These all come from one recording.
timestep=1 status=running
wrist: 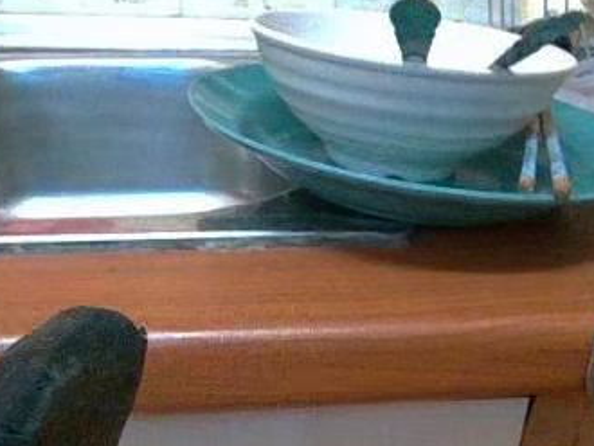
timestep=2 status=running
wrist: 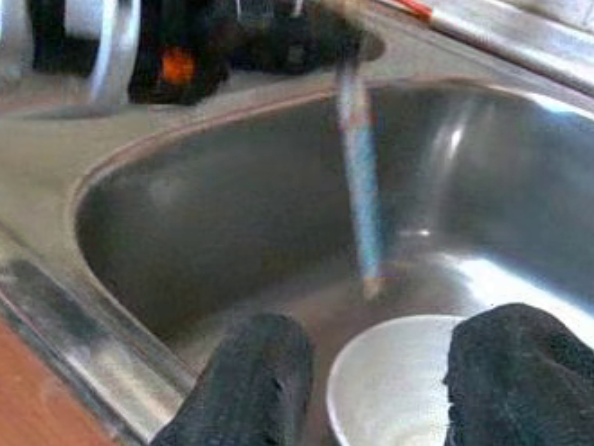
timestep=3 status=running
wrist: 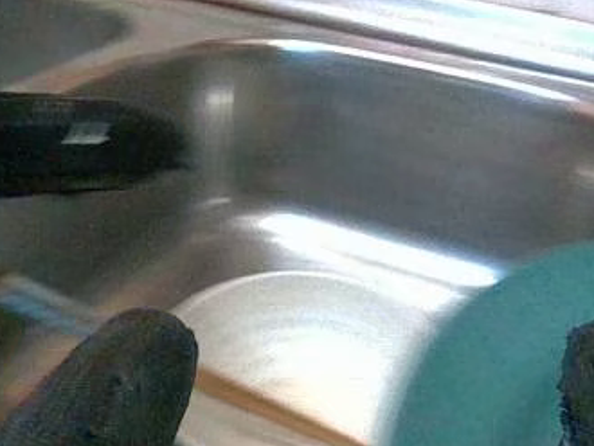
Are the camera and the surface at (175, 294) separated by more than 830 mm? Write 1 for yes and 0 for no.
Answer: 0
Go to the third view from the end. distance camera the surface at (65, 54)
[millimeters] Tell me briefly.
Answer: The distance between the lens and the surface at (65, 54) is 696 mm.
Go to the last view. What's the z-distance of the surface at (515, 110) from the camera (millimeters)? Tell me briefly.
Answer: The surface at (515, 110) is at a depth of 465 mm.
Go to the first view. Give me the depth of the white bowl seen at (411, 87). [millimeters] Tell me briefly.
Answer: From the lens, the white bowl seen at (411, 87) is about 301 mm away.
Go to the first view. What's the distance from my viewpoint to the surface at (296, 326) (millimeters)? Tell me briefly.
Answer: The surface at (296, 326) lies at roughly 256 mm from the camera.
